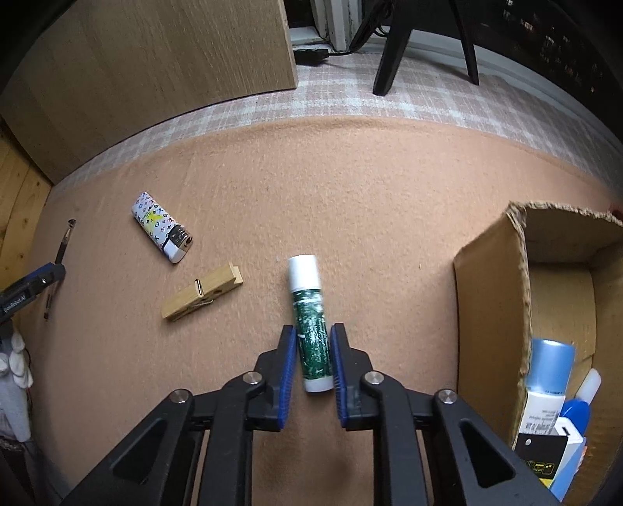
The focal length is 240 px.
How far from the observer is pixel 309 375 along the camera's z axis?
0.108 metres

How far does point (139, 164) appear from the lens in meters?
0.190

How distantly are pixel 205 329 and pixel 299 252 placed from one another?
0.077m

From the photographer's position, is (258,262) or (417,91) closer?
(258,262)

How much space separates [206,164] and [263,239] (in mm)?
92

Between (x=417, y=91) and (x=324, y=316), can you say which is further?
(x=417, y=91)

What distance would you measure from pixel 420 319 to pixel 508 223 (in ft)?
0.240

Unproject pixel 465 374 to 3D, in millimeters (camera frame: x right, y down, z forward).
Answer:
(82, 56, 101)

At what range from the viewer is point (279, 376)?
8.0 centimetres

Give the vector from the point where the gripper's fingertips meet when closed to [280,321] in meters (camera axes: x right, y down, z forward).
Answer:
(-0.019, -0.007, 0.003)

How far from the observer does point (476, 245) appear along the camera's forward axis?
9.5 centimetres

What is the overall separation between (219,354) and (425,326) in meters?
0.122

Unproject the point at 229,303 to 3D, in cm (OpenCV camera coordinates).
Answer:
(-5.1, 2.1, 13.9)

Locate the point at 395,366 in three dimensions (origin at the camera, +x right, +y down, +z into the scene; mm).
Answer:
(45, 53, 118)

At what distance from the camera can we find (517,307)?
0.200ft

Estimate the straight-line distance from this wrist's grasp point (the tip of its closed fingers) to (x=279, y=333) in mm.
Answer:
20

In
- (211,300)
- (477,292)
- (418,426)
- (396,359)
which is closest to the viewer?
(418,426)

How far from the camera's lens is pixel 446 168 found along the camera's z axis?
0.142m

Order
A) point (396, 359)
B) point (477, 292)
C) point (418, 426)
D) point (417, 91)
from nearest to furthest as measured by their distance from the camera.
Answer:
point (418, 426) < point (477, 292) < point (396, 359) < point (417, 91)

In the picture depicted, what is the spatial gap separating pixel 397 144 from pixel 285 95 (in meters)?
0.121

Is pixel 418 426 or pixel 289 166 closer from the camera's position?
pixel 418 426

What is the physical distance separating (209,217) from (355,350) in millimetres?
130

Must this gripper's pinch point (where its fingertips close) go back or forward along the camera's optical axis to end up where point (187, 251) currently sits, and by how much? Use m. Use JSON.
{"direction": "forward", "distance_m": 0.023}

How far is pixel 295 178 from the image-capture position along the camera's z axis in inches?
6.05

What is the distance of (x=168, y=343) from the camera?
0.139 meters

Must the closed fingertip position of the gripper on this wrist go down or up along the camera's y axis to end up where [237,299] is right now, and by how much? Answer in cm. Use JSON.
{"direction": "up", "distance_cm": 1.9}

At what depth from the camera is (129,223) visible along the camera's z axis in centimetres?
17.1
